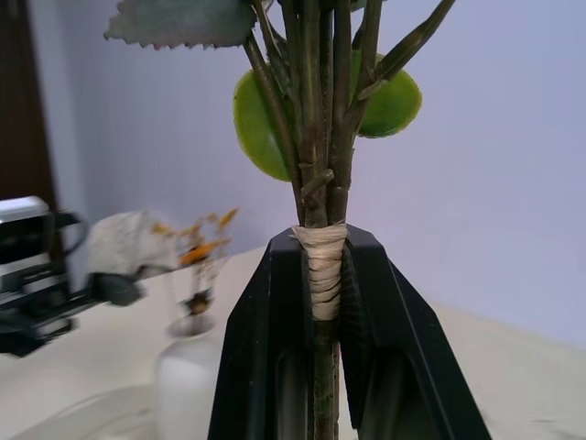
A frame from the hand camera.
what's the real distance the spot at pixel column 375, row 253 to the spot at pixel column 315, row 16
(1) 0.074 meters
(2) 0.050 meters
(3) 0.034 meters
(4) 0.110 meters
(2)

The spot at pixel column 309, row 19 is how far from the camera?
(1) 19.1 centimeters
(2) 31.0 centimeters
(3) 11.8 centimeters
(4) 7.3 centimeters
(4)

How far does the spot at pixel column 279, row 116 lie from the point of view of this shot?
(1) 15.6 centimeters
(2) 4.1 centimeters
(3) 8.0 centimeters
(3)

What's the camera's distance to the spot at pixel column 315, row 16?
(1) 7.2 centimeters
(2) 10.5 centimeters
(1)

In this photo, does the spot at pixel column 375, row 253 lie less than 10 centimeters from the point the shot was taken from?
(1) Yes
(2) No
(1)

